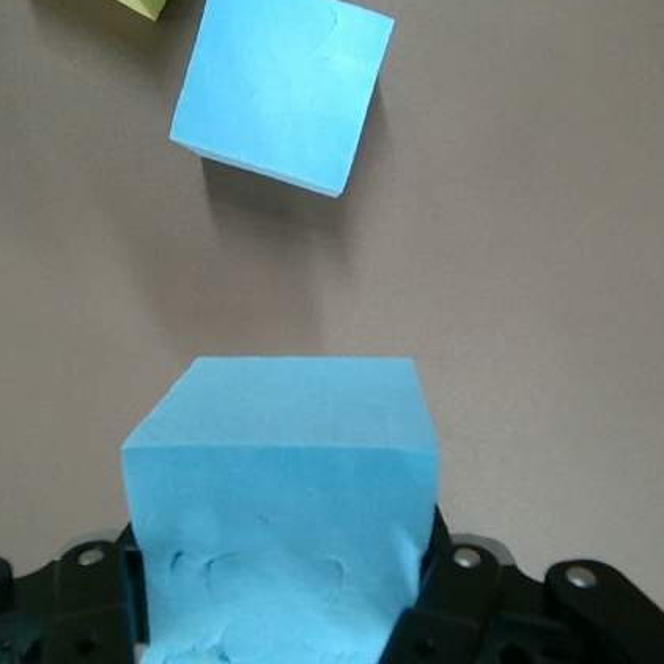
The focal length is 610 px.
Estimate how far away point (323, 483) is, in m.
0.114
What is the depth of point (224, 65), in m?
0.199
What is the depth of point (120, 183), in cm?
26.0
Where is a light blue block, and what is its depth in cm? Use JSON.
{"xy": [285, 65], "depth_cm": 19.9}
